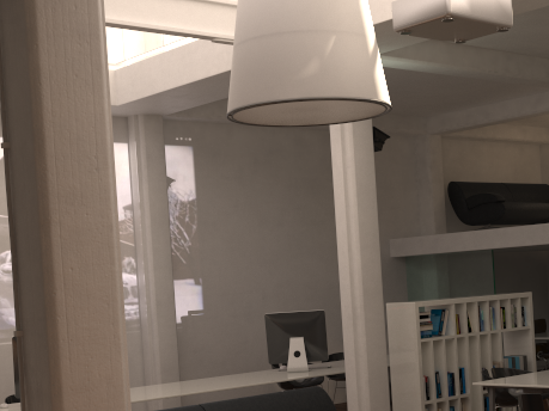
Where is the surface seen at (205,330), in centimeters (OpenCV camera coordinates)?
(-114, 206, 1758)

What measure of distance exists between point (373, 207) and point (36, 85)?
8.17 metres

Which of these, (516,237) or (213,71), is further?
(516,237)

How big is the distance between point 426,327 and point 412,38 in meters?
3.68

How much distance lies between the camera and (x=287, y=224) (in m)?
18.9

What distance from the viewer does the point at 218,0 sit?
1219cm

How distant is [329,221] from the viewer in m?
19.5

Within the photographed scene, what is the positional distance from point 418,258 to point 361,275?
7.53 m

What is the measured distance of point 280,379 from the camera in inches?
566

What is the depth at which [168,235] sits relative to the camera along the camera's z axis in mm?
16929

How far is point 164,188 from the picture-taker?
16991mm

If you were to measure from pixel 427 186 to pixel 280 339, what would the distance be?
6414 mm

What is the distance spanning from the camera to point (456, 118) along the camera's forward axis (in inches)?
793

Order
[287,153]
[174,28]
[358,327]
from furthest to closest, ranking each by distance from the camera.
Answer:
[287,153] → [358,327] → [174,28]

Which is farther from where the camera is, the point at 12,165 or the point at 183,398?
the point at 183,398

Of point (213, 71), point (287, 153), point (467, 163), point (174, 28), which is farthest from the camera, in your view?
point (467, 163)

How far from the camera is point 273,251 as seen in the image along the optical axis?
1861cm

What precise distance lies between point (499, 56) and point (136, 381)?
741 centimetres

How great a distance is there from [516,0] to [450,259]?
9255 mm

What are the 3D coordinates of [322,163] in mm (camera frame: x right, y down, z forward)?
(879, -768, 19481)

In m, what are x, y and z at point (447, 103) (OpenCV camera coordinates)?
(3.14, -1.85, 19.20)

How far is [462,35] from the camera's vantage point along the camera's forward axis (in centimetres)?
790

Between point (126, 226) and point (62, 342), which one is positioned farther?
point (126, 226)
